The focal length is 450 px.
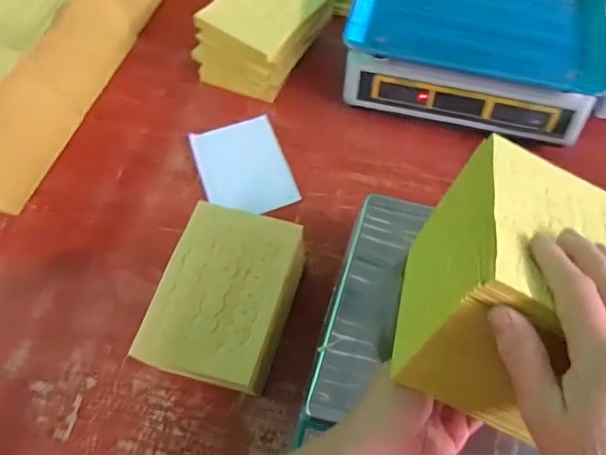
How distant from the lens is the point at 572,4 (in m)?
0.560

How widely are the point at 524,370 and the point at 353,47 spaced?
0.457m

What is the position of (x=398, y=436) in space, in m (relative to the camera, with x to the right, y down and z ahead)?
(0.065, 0.141, 0.294)

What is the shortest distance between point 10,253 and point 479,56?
0.622 meters

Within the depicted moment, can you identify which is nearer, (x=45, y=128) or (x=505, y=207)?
(x=505, y=207)

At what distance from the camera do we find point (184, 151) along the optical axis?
63.4 centimetres

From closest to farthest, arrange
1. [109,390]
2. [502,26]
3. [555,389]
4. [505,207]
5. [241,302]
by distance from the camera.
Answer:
1. [555,389]
2. [505,207]
3. [241,302]
4. [109,390]
5. [502,26]

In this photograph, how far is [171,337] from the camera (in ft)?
1.343

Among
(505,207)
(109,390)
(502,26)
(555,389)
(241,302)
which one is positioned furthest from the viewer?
(502,26)

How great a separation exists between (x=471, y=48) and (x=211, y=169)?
0.371 m

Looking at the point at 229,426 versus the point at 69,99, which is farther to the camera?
the point at 69,99

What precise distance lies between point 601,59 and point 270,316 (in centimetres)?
49.6

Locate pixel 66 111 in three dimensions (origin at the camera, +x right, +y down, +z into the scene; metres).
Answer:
(-0.296, -0.145, 0.624)

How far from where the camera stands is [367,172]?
1.957ft

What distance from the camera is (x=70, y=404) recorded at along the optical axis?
49.0cm

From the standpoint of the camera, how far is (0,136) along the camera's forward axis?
550mm

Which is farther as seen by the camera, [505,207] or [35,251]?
[35,251]

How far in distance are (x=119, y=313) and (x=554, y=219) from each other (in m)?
0.470

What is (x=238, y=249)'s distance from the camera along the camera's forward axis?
44.7 cm

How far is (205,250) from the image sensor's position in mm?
447

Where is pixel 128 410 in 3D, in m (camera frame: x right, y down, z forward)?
(-0.178, 0.191, 0.484)

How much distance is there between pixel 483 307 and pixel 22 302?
1.688 feet

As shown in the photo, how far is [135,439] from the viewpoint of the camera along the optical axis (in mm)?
469
